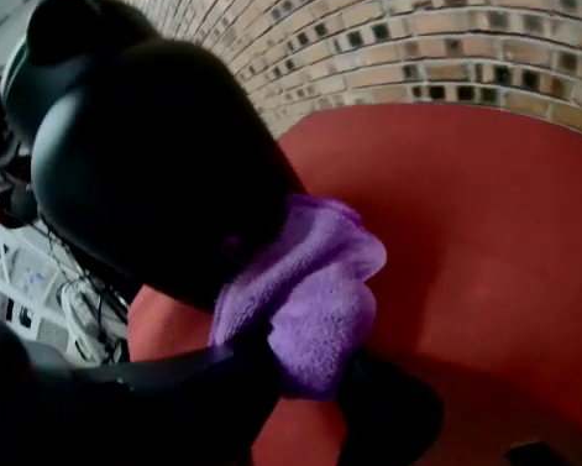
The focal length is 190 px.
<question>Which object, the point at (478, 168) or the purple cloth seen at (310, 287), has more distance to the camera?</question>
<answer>the point at (478, 168)</answer>
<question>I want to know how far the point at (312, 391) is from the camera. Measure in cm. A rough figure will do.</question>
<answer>7 centimeters</answer>
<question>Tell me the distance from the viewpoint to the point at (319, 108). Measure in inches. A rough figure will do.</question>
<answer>27 inches</answer>
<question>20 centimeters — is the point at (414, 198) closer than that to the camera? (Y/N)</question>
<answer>Y</answer>
